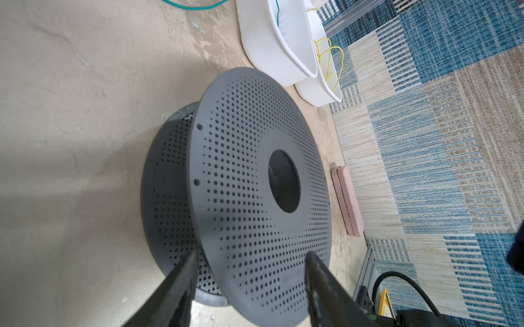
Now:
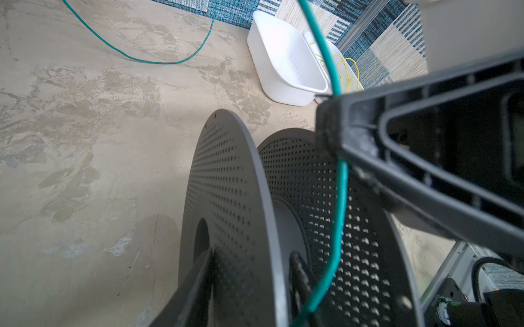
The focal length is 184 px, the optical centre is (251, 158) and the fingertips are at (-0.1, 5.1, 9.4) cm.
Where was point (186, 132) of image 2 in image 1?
[81, 60]
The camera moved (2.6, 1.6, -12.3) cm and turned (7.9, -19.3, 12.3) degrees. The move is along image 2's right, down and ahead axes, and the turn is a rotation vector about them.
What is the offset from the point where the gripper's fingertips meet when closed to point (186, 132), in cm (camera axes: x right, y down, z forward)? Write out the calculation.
Match in image 1: (81, 60)
Lens distortion: small
With the camera's turn undone = (81, 60) rotated by (-7.9, 19.3, -12.3) degrees = (166, 129)
Parallax in x = 166 − 186 = -20 px
Pixels from centre = 166 − 251 = -85 px
Depth = (focal length × move right − pixels from centre × move ahead) / parallax = (184 × 2.6 − (-85) × (-12.3)) / (-20) = (478.4 − 1045.5) / (-20) = -567.1 / (-20) = 28.4 cm
Right of the camera ≈ -10.0 cm
Down from the camera ≈ -3.7 cm
From the fingertips = (right, down, depth) − fingertips = (-10.0, -3.7, 28.4) − (-0.1, 5.1, 9.4) = (-9.9, -8.8, 19.0) cm
Between the fingers? no
